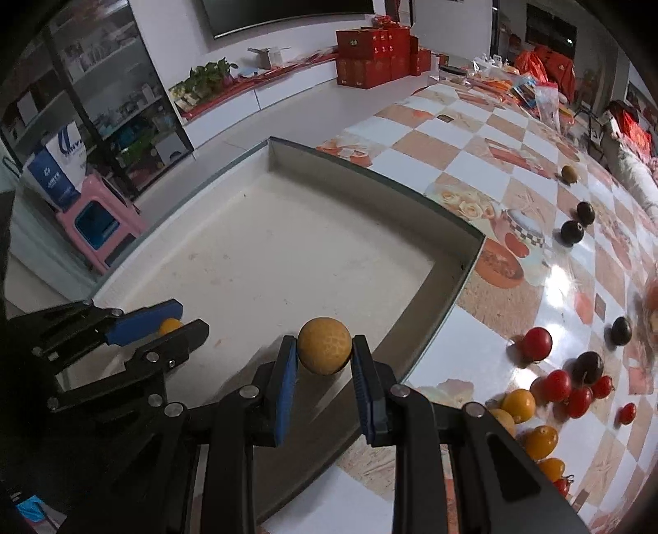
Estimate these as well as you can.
The estimated depth of point x=369, y=317 from the camera is 147 millimetres.
The camera is separated from point x=152, y=140 by 1066 millimetres.
Point x=379, y=437 sits 63 millimetres from the camera.
The camera is separated from point x=257, y=361 by 139 millimetres.
The camera is separated from point x=315, y=67 by 1446 millimetres.
Straight-line distance, point x=232, y=86 to point x=152, y=140: 658 millimetres.
